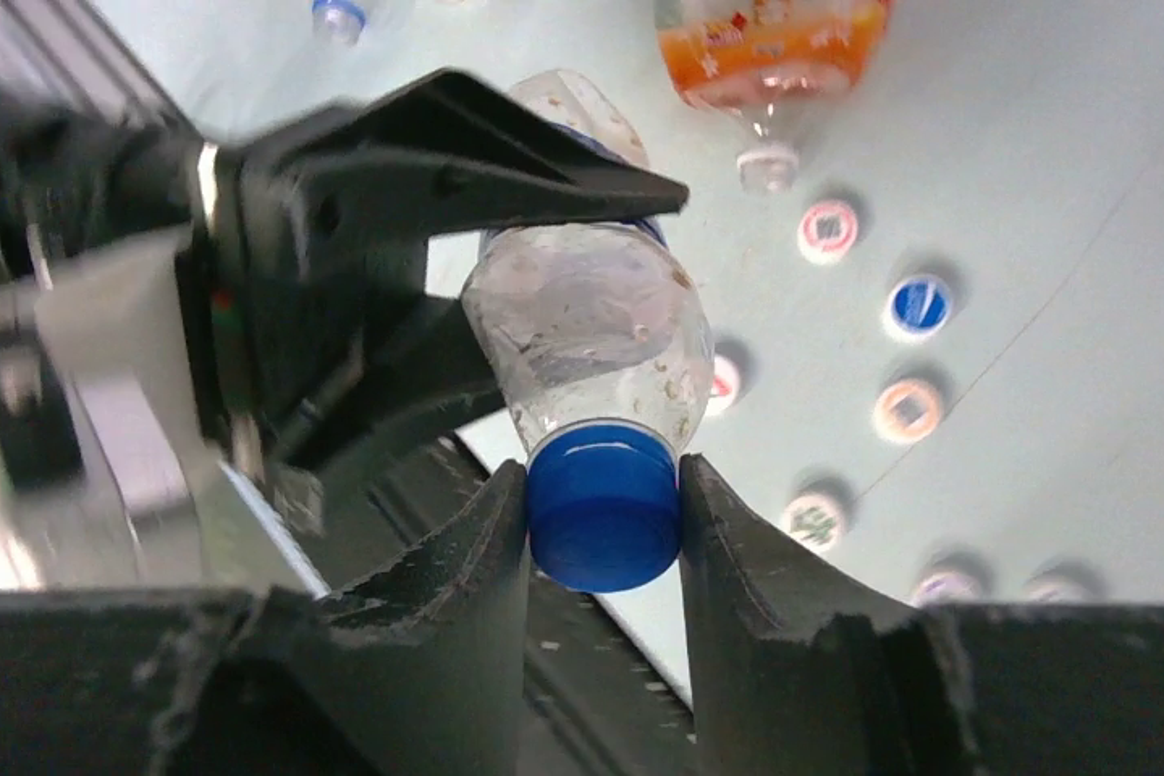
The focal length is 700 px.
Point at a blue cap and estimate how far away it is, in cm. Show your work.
Position in the image: (600, 476)
Edges: (595, 426), (610, 590)
Span in the image = √((610 - 595)² + (590 - 426)²) = 165 px
Actual span ≈ 3.0 cm
Depth = focal length · actual span / span in the image = 700 · 3.0 / 165 = 12.7 cm
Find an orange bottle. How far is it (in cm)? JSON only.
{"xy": [762, 55], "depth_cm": 34.2}
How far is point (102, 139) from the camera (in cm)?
16.3
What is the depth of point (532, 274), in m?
0.17
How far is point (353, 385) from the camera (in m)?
0.19
